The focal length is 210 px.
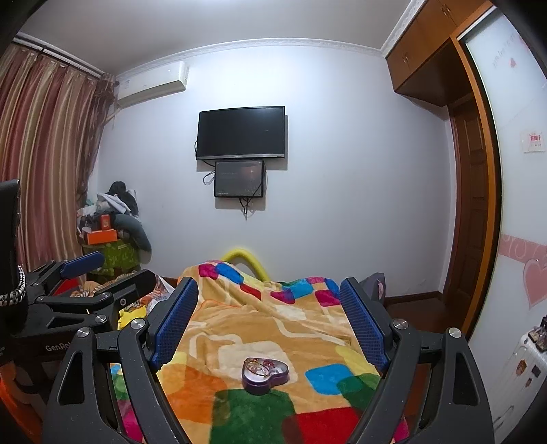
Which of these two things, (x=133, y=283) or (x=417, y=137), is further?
(x=417, y=137)

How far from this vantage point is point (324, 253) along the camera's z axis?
169.9 cm

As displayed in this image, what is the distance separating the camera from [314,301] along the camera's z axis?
89.2 cm

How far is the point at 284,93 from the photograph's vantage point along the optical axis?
1.560 meters

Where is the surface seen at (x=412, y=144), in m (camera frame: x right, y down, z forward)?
(1.348, -0.747, 1.500)

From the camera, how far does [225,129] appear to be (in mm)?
1572

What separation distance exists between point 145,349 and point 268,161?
1.680 meters

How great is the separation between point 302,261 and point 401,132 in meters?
1.497

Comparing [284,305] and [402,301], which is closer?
[284,305]

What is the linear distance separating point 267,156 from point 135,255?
1.526 metres

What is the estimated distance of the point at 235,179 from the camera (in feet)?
5.295

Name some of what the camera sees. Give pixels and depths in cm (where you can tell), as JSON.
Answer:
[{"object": "smaller dark monitor", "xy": [239, 178], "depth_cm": 161.0}, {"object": "brown wooden door", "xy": [474, 205]}, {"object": "orange box", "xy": [101, 236], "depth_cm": 133.7}, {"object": "black flat-screen television", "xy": [241, 133], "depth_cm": 156.7}, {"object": "curved yellow foam tube", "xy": [246, 258], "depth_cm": 171.3}, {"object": "white air conditioner", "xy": [152, 84], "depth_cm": 150.0}]

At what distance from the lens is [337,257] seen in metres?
1.693

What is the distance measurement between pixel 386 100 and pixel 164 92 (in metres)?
2.148

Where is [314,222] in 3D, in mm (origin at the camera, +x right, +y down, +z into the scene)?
(387, -27, 1675)

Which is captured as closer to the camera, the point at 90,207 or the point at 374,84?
the point at 374,84

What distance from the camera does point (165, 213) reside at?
1.780 metres

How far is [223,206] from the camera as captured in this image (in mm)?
1727
